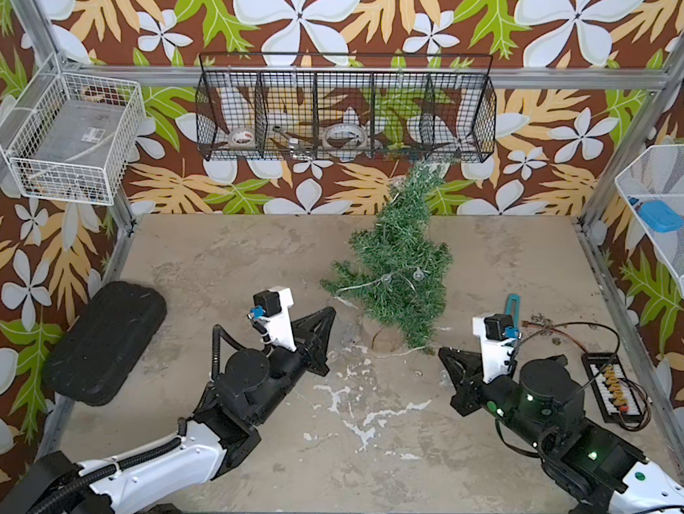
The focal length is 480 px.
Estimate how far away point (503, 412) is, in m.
0.646
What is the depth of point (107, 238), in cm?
119.8
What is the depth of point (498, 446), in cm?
88.0
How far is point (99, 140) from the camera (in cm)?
86.8
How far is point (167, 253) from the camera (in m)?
1.173
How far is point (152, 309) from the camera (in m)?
0.986
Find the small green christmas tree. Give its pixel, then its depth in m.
(399, 272), 0.786 m
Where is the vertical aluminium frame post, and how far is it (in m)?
(661, 97), 0.977 m
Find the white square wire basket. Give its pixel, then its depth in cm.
(74, 136), 87.5 cm
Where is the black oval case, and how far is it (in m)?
(96, 355), 0.911 m
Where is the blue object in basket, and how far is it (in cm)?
(657, 214), 88.1 cm
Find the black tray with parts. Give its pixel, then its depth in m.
(608, 372), 0.947 m
